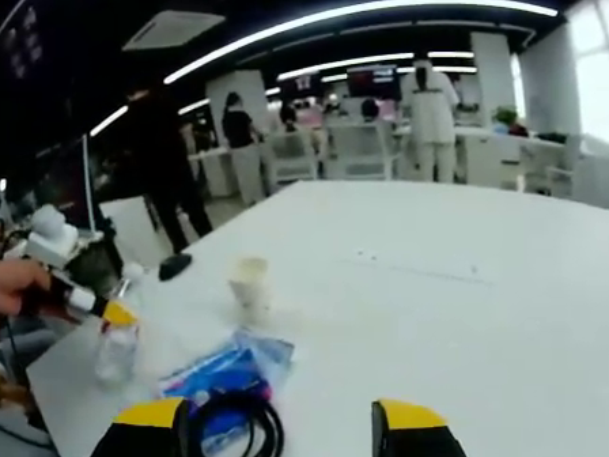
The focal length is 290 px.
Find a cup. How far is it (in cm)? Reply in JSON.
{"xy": [249, 286], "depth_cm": 40.4}
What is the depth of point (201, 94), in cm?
460.3
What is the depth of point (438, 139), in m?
2.062
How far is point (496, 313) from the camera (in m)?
0.325
